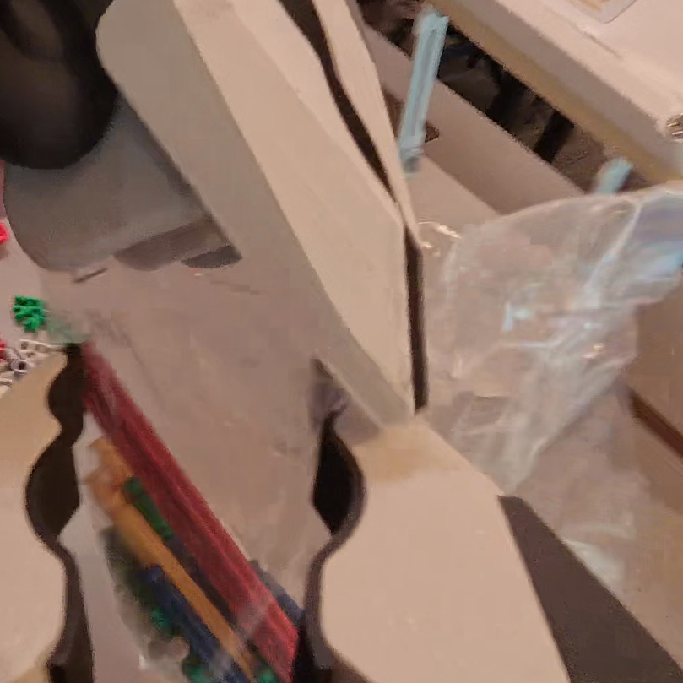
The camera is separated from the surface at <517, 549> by 8.8 cm.
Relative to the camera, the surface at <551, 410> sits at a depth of 46.4 cm.
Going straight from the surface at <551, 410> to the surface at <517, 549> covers 39.1 cm.
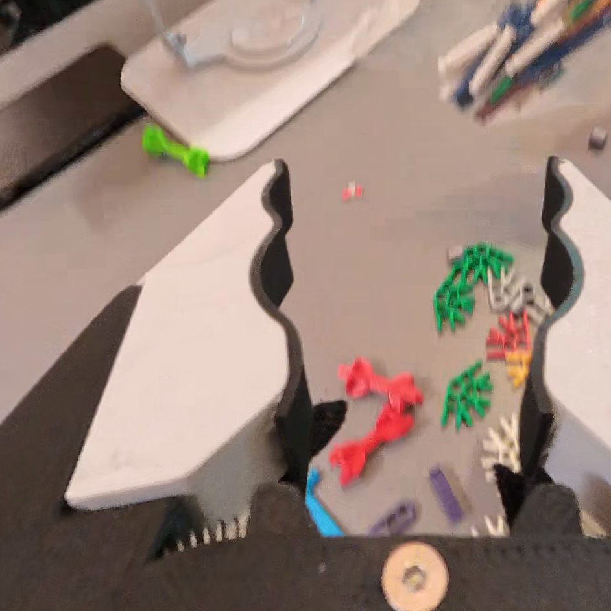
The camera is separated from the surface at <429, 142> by 33.9 cm.
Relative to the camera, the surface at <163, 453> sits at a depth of 7.3 cm.
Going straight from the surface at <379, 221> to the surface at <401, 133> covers 7.3 cm.
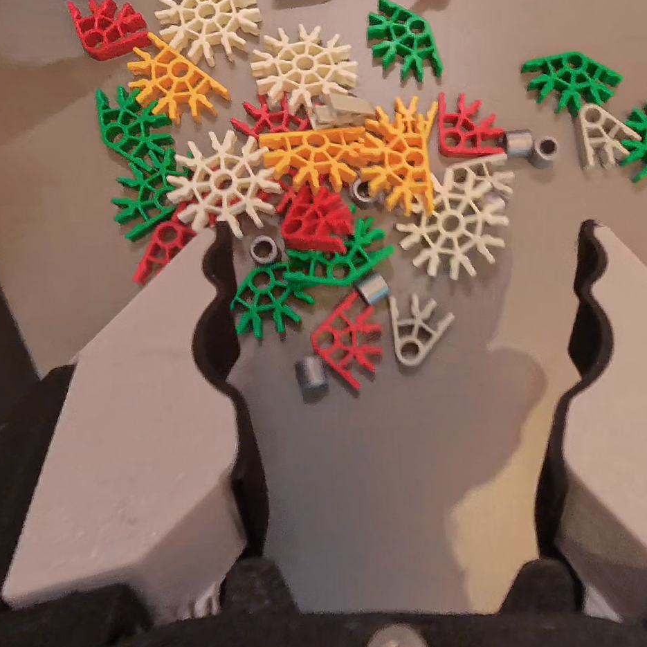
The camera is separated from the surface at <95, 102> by 21.4 cm.
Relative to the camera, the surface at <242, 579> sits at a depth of 6.3 cm.
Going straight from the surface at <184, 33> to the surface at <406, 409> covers 15.9 cm.
